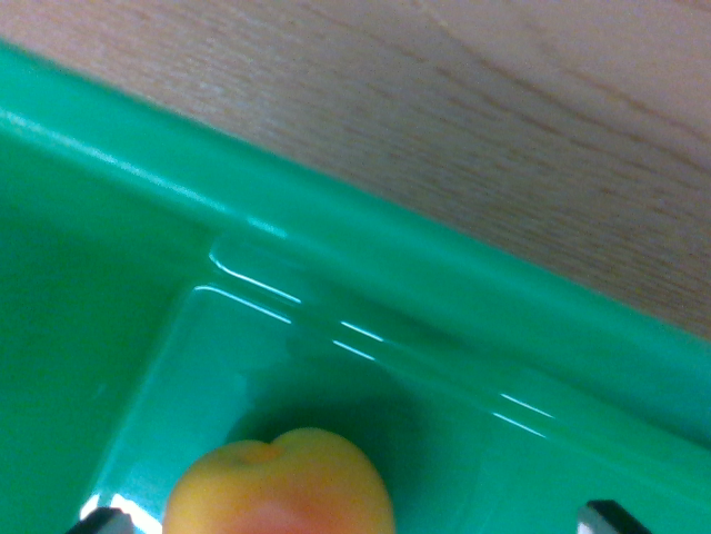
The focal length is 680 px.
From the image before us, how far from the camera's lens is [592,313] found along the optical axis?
0.288ft

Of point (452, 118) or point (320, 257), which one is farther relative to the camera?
point (452, 118)

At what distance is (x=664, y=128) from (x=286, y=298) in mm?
131

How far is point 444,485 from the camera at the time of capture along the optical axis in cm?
21.3

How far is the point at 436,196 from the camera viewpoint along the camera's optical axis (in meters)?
0.22

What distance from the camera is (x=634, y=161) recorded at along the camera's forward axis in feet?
0.71

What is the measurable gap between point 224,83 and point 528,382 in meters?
0.14

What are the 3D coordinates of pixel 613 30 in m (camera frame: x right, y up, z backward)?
(0.080, 0.077, -0.217)

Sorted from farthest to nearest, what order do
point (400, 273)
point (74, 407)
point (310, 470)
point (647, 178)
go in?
point (647, 178), point (74, 407), point (310, 470), point (400, 273)

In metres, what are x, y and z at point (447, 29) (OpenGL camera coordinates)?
(0.028, 0.079, -0.219)

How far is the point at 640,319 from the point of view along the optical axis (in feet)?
0.29

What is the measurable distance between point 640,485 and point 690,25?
0.14 metres

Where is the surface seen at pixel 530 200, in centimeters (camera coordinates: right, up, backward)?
(5.5, 2.4, -21.9)

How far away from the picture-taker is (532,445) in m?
0.21

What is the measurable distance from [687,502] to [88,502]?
0.612 ft

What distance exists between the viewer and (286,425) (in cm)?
21.7

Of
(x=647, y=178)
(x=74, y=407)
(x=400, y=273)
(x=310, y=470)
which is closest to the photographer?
(x=400, y=273)

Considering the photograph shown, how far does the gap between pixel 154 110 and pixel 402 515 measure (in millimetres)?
161

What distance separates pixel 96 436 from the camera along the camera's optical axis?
212 millimetres

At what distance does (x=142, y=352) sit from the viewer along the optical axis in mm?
215

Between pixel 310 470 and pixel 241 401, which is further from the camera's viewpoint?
pixel 241 401

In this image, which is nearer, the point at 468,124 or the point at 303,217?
the point at 303,217

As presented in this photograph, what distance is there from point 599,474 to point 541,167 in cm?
9.8
